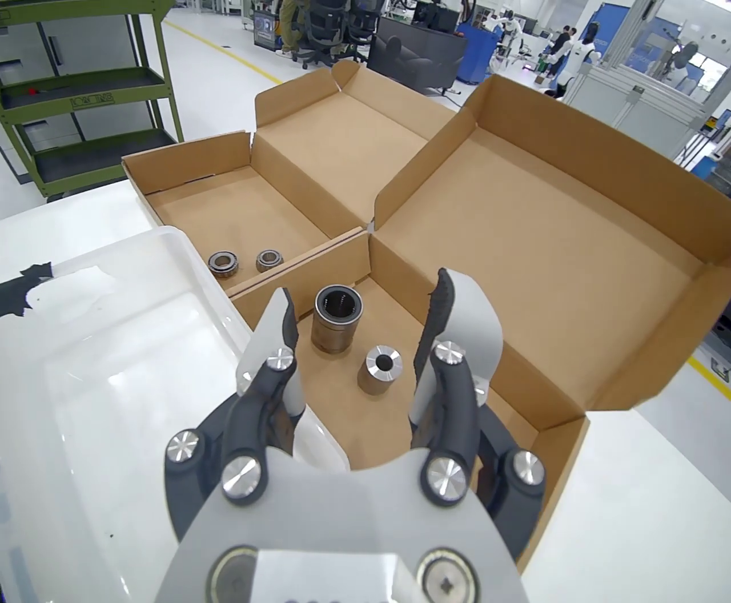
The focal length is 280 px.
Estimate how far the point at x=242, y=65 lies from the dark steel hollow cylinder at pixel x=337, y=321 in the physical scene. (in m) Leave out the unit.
3.31
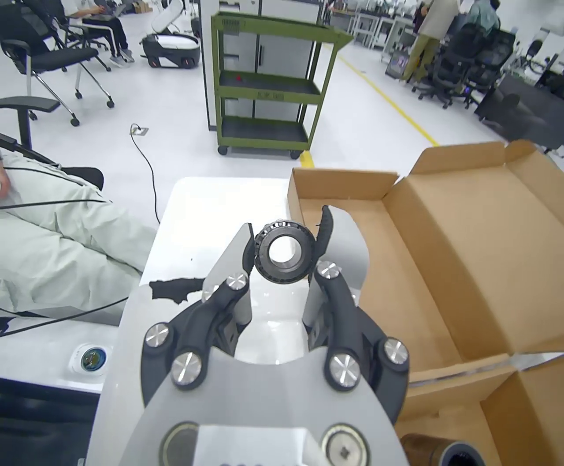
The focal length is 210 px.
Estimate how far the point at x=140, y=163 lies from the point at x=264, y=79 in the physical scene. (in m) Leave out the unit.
0.94
